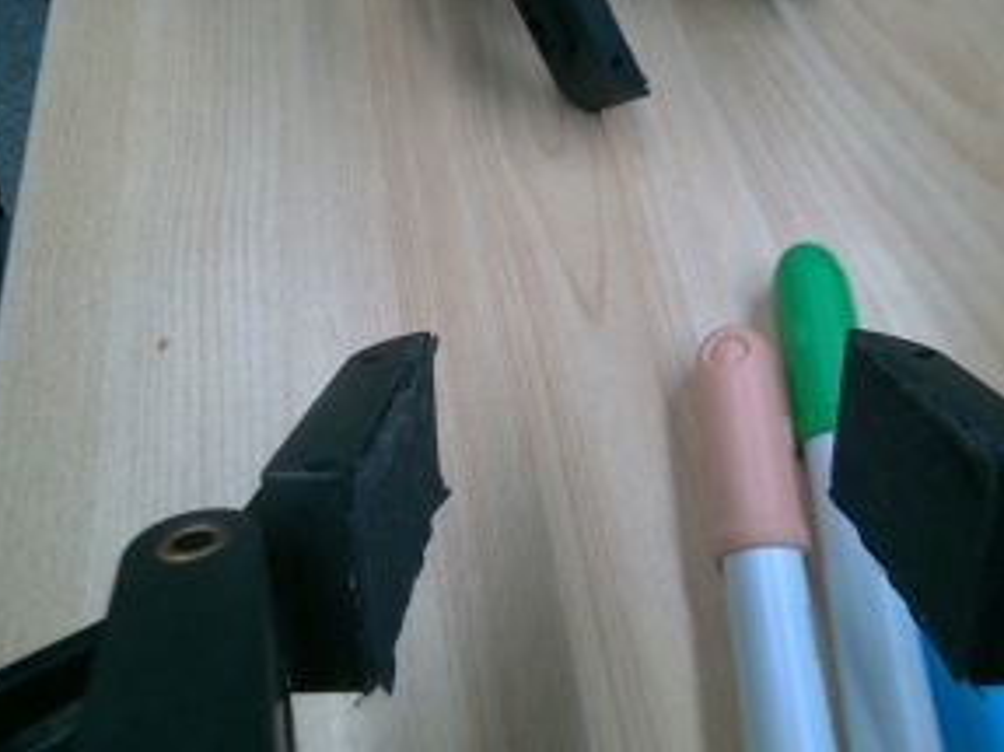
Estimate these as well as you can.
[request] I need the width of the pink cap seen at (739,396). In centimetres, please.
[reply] Just about 1.6 centimetres.
